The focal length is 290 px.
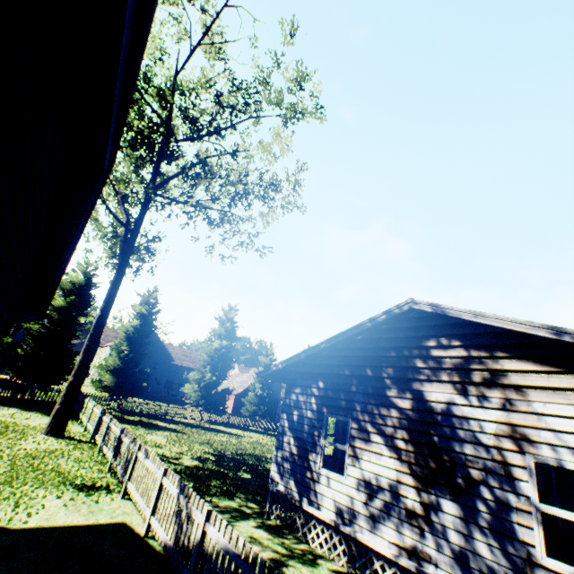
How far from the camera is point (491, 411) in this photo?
594cm

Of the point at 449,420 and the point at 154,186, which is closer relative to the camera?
the point at 449,420

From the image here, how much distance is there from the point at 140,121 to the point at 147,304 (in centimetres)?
1959

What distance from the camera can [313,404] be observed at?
949 centimetres

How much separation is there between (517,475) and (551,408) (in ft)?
4.57

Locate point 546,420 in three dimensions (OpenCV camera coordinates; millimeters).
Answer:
(4781, 2453, 5285)

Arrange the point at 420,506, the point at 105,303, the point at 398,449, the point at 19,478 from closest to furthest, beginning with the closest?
the point at 420,506 → the point at 398,449 → the point at 19,478 → the point at 105,303

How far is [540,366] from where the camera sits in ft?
18.5

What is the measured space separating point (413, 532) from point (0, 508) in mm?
9342

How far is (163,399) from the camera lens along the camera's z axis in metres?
48.9

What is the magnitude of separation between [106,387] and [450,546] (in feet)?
95.8

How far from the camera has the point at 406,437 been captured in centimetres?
696

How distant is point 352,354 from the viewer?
29.8 ft

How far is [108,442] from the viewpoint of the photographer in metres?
11.8

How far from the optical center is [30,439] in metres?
12.2

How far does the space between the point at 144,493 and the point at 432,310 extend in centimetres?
886

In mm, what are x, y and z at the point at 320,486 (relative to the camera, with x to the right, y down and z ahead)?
(958, 5682, 8172)

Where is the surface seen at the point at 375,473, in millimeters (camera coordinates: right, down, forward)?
(2212, 4683, 7188)

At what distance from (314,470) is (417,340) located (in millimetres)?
4903

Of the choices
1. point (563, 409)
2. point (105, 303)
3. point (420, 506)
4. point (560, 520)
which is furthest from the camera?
point (105, 303)

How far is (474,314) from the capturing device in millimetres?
6320

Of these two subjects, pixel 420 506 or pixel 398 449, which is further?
pixel 398 449

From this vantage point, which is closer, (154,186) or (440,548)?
(440,548)
